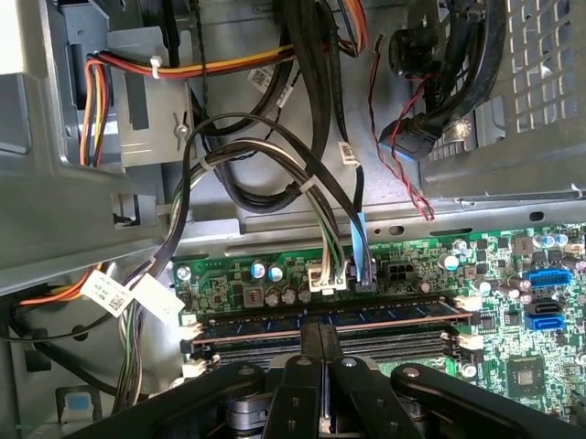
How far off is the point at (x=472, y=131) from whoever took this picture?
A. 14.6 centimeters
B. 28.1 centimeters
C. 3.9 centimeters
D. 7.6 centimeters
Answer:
A.
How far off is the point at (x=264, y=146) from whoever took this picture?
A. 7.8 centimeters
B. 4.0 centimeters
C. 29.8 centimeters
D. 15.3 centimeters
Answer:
D.
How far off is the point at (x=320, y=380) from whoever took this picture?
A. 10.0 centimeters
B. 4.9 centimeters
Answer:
A.
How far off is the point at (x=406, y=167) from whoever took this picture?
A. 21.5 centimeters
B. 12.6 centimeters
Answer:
A.
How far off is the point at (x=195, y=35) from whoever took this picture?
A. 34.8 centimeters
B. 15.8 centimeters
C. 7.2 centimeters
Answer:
B.
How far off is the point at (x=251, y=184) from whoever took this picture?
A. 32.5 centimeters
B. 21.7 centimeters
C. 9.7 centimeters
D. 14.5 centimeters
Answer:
B.
